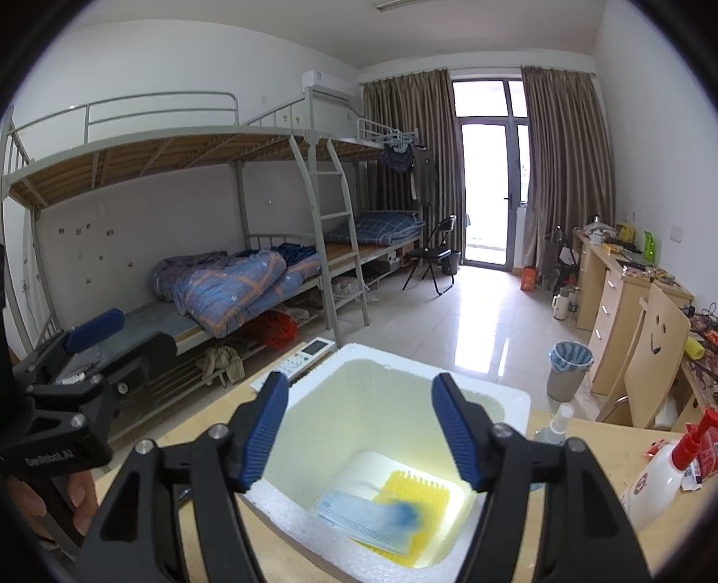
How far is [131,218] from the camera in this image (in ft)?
4.82

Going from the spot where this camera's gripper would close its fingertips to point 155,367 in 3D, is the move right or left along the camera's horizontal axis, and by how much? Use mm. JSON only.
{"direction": "left", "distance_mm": 95}

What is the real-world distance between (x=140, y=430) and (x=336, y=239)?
2.64 m

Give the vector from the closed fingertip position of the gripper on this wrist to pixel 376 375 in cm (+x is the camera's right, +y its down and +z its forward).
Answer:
(1.4, 2.6, 11.4)

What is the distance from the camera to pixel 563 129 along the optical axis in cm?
197.6

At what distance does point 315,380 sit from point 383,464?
0.462 feet

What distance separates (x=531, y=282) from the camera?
253.3cm

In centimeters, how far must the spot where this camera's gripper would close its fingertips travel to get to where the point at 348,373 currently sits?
11.7

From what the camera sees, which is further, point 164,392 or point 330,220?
point 330,220

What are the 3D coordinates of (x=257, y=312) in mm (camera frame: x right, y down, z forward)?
(-571, 39, 1477)

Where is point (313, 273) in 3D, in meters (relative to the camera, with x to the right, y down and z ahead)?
(-0.320, -0.221, 1.876)

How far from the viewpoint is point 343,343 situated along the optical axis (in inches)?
74.13

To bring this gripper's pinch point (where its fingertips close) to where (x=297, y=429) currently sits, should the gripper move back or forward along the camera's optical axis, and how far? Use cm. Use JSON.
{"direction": "forward", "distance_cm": 7.0}

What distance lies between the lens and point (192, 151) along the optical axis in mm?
1349

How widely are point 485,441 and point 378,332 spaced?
1994 mm

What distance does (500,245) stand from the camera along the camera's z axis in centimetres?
316.8

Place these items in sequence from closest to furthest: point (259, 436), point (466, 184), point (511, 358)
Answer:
point (259, 436), point (511, 358), point (466, 184)

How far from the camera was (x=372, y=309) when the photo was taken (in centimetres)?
242.7

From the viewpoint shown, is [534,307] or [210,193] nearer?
[210,193]

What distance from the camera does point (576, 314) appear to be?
187.1cm

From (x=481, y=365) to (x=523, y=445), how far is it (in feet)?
5.67

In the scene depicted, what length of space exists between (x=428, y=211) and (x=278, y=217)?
1.86 meters

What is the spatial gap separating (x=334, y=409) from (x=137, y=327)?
1724 mm

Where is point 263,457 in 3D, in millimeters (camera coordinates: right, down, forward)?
(-33, 52, 80)

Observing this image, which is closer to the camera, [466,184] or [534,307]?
[534,307]

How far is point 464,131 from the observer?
2.84 meters

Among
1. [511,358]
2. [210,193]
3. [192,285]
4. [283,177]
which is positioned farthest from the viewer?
[283,177]
